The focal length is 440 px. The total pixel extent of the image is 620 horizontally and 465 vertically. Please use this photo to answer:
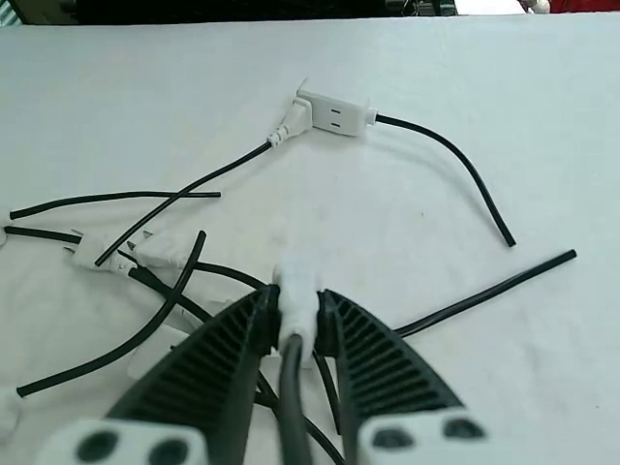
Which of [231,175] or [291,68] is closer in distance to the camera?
[231,175]

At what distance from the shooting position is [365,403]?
8.5 centimetres

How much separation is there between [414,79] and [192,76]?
173 millimetres

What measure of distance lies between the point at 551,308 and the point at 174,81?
305mm

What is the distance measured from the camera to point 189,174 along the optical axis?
29.1 centimetres

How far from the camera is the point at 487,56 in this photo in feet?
1.14

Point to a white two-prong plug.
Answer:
(295, 277)

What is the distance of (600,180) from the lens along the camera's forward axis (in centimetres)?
27.9

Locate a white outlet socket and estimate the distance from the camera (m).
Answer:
[336, 115], 0.285 m

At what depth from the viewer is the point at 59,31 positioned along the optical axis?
1.269 feet

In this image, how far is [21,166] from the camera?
30.1 cm

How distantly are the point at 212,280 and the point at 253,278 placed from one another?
0.02m

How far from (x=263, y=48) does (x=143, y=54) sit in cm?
9.9

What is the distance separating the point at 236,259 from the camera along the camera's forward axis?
0.840 ft

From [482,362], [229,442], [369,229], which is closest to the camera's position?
[229,442]

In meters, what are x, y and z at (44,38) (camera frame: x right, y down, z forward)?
(-0.241, -0.171, 0.382)

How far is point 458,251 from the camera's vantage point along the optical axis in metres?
0.25

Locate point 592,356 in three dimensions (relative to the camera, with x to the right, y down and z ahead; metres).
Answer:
(0.137, 0.062, 0.221)

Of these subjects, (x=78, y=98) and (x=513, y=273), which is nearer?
(x=513, y=273)
